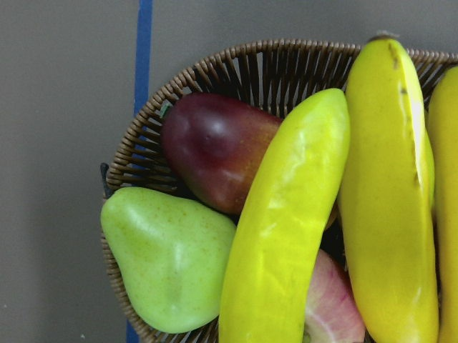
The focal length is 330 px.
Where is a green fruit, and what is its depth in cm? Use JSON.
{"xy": [169, 242], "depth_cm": 17.5}
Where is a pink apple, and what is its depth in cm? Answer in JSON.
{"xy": [333, 317], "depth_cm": 17.5}
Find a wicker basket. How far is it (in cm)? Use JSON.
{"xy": [269, 74], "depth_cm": 21.2}
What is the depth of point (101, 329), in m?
0.260
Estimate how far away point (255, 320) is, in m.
0.145
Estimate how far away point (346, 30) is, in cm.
23.9
